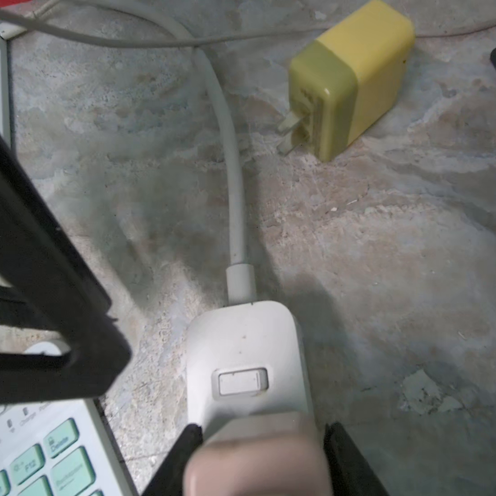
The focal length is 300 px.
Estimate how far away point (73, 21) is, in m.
0.194
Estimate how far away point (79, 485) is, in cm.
12.0
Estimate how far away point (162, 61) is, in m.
0.175
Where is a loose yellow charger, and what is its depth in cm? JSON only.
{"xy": [351, 77], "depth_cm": 11.5}
